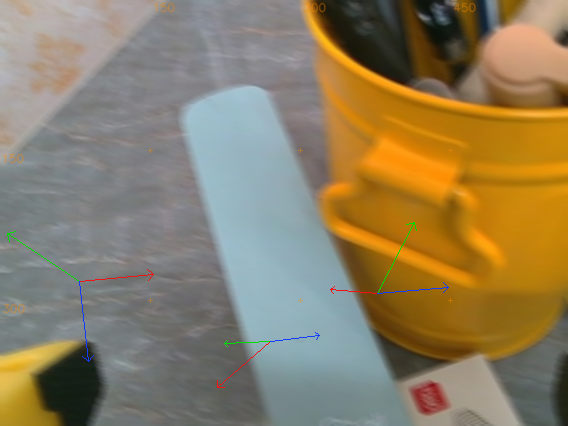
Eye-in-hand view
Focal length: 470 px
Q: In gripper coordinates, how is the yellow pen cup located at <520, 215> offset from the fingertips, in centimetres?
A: 4.1cm right; 2.4cm up; 2.0cm forward
